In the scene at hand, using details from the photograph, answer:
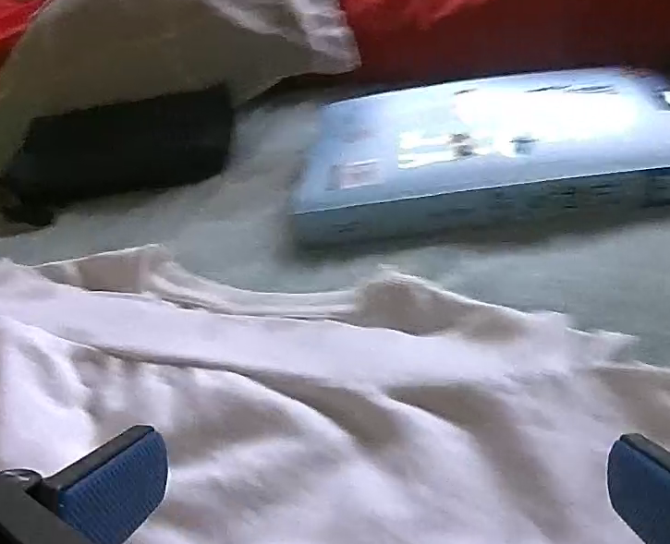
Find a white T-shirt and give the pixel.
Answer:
[266,410]

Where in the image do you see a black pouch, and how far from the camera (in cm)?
[118, 151], 54.2 cm

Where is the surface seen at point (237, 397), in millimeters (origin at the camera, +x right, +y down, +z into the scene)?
(-41, 52, 285)

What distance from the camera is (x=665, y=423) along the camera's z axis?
234 mm

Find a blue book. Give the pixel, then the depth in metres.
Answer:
(506, 156), 0.401 metres

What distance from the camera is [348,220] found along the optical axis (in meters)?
0.40

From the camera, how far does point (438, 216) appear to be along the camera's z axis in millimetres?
387

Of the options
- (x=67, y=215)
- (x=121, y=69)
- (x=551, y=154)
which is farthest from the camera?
(x=121, y=69)

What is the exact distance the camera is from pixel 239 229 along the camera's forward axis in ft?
1.45

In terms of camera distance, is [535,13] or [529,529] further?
[535,13]

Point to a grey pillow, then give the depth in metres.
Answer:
(201, 4), 0.568 metres

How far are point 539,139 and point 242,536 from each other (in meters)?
0.30

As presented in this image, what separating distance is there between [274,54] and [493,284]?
307mm

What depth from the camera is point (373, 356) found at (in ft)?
0.99

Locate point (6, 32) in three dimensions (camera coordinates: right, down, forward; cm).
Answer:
(-47.6, -33.9, 87.0)

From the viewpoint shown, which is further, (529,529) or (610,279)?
(610,279)

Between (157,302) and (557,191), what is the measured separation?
23.4 cm

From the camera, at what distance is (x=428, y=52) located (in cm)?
60.3

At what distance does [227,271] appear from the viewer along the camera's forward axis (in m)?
0.40

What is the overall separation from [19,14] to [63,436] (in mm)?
873

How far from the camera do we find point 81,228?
50.0cm
